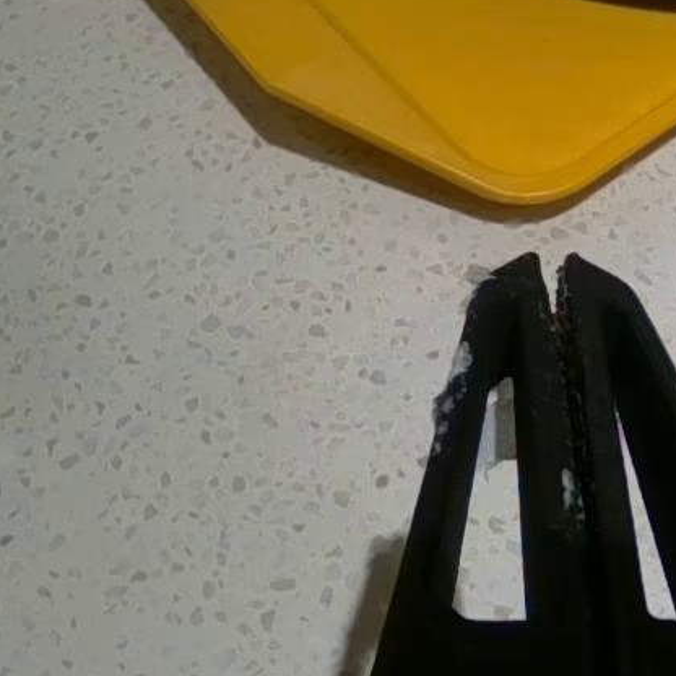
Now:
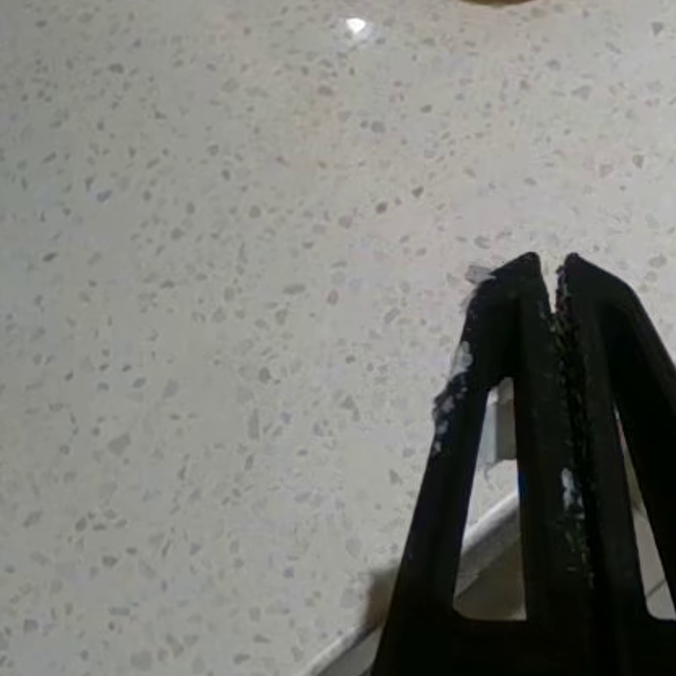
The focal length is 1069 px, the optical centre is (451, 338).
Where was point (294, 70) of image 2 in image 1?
[284, 305]
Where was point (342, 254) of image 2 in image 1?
[336, 540]
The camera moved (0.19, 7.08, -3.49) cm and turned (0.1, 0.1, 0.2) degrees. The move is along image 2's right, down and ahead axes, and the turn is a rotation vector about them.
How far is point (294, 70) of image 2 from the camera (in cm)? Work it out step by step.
Match in image 1: (284, 305)
Lens distortion: small
With the camera's turn undone = (284, 305) rotated by (-0.1, -0.1, -0.2) degrees = (282, 307)
Parallax in y = 307 − 70 = 237 px
Pixels from centre = 307 − 338 = -31 px
Depth = (focal length × move down − pixels from centre × move ahead) / parallax = (1069 × 7.08 − (-31) × (-3.49)) / 237 = (7568.52 − 108.19) / 237 = 7460.33 / 237 = 31.5 cm
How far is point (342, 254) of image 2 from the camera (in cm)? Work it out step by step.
Match in image 1: (336, 540)
Lens distortion: small
With the camera's turn undone = (336, 540) rotated by (-0.1, -0.1, -0.2) degrees = (335, 542)
Parallax in y = 542 − 254 = 288 px
Pixels from centre = 542 − 338 = 204 px
Depth = (focal length × move down − pixels from centre × move ahead) / parallax = (1069 × 7.08 − 204 × (-3.49)) / 288 = (7568.52 − (-711.96)) / 288 = 8280.48 / 288 = 28.8 cm
